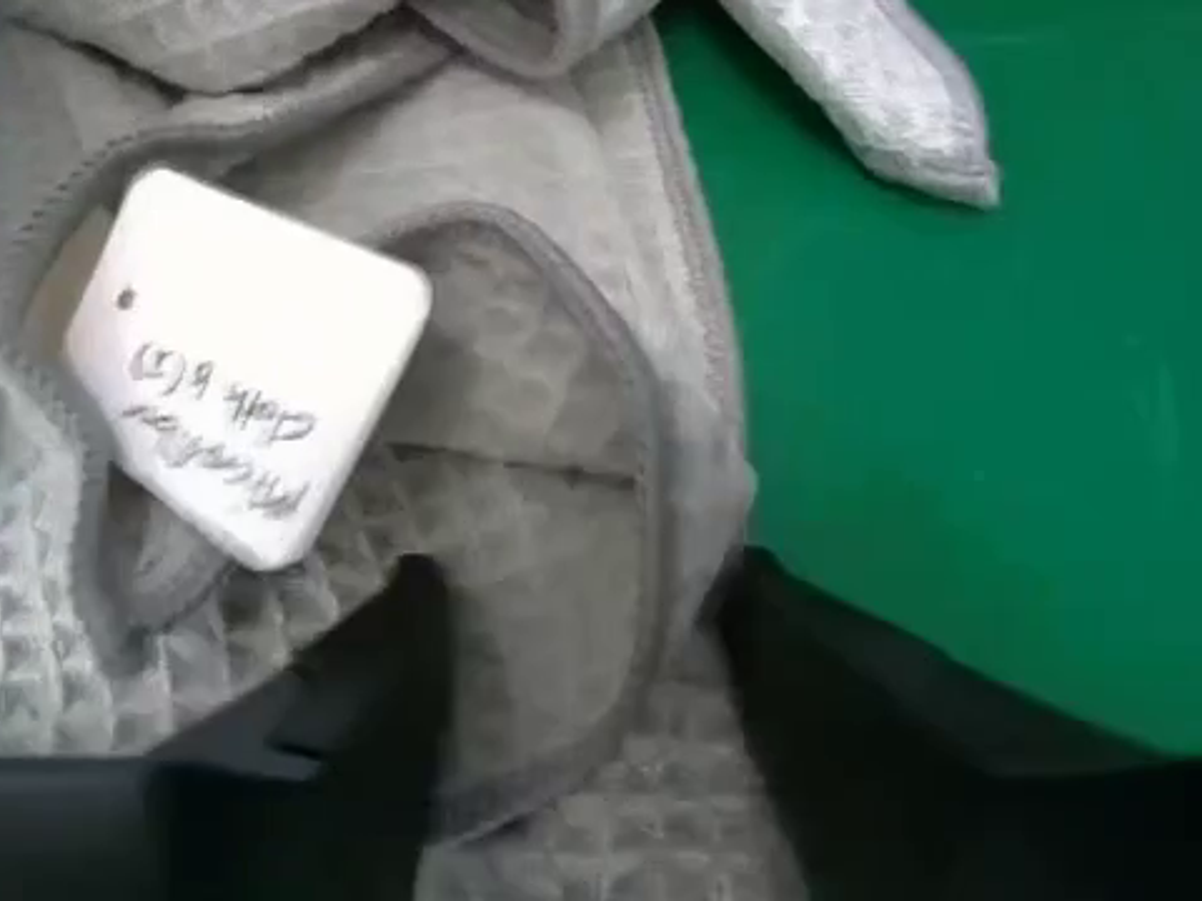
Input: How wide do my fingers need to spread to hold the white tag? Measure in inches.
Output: 1.6 in
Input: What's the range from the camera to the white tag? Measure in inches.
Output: 4.2 in
